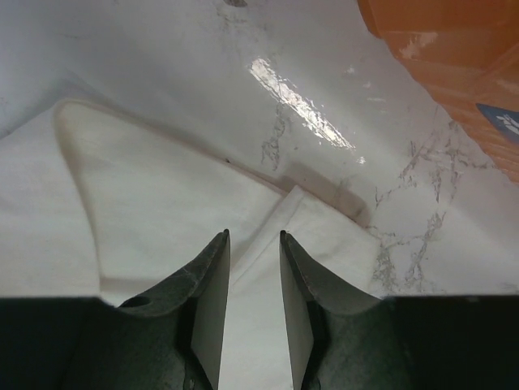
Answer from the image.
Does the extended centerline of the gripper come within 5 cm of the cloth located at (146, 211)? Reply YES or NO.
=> NO
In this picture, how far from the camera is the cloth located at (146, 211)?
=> approximately 18.2 cm
